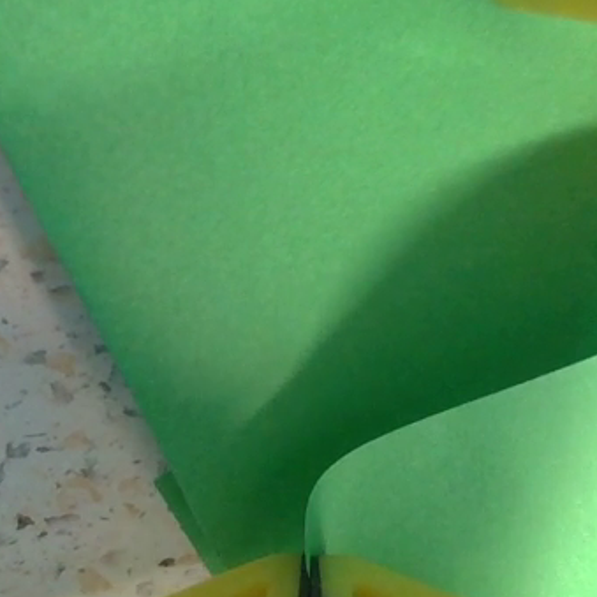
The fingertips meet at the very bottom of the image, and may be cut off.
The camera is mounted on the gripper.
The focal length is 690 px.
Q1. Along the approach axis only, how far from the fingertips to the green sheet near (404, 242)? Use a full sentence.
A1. The remaining forward travel before the fingers are even with the green sheet is 1.1 in.

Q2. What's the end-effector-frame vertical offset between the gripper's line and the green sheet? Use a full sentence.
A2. In the wrist view, the vertical jog that puts the tool tip in line with the green sheet is 1.6 in up.

